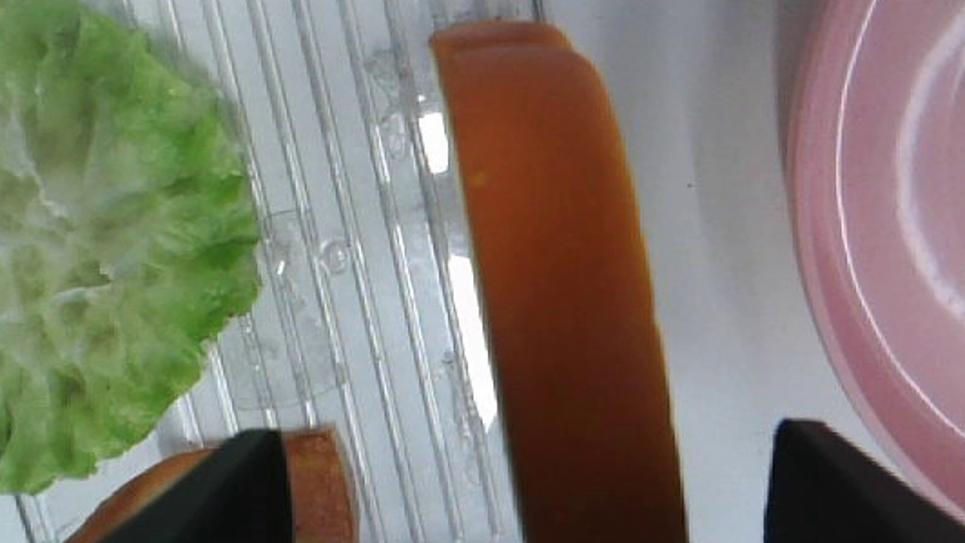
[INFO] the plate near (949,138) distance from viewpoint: 21.4 cm.
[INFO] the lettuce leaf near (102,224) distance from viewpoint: 22.0 cm.
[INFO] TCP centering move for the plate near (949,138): 10.2 cm to the right; 2.2 cm up.
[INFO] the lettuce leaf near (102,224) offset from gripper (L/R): 10.1 cm to the left.
